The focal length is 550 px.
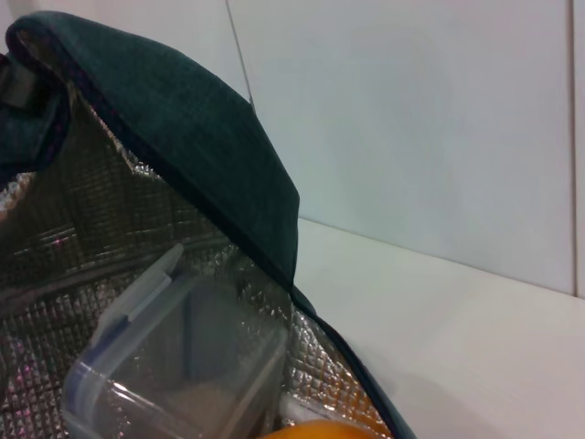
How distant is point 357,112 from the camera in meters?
0.519

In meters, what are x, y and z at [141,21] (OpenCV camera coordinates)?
(-0.222, -0.282, 0.786)

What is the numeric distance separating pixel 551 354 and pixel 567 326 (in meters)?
0.034

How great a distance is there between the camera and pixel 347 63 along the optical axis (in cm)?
50.1

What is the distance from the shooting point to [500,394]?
35.5 cm

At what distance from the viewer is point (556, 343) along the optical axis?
0.390 meters

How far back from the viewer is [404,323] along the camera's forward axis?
1.452ft

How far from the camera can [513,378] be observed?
36.7cm

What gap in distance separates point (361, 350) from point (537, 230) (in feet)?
0.539

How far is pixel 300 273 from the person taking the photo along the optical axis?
54.8cm

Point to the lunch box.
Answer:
(175, 358)

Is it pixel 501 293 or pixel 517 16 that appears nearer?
pixel 517 16

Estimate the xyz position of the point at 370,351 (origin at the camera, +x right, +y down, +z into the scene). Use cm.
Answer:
(5.4, 9.8, 41.7)

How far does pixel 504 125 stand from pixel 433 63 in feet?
0.239

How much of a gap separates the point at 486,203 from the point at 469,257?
6.2cm

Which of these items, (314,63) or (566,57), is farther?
(314,63)

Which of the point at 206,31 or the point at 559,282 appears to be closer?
the point at 559,282

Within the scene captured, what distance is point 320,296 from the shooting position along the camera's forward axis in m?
0.503
